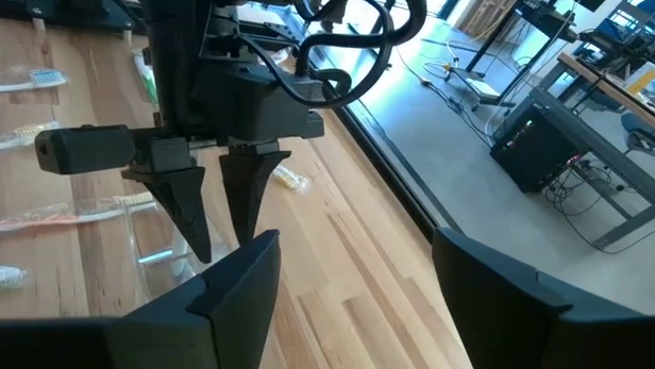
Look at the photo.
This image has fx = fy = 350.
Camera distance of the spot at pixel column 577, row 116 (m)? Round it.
2.63
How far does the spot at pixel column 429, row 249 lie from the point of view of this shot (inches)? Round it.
19
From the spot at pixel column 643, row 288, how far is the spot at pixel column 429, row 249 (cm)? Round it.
299
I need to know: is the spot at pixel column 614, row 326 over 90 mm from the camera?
No
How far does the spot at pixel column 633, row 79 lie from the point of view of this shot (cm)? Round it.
237
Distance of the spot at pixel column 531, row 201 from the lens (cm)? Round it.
266
